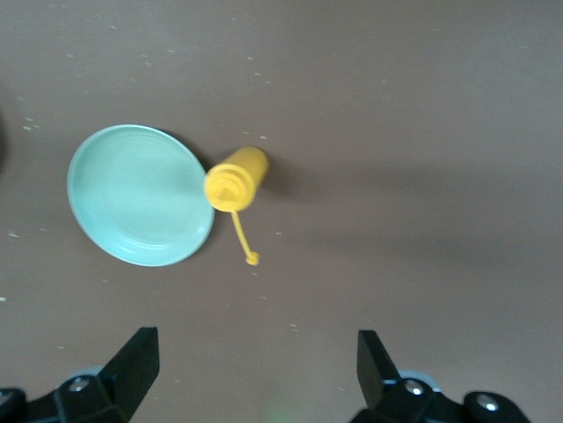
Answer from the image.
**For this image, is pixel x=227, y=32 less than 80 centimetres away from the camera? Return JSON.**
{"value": true}

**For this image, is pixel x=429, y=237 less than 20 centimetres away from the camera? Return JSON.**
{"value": false}

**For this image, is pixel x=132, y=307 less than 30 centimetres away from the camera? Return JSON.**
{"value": false}

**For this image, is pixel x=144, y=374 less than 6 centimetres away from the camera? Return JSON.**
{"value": false}

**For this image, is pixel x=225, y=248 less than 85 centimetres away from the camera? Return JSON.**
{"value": true}

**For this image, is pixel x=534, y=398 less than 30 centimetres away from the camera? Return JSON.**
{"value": false}

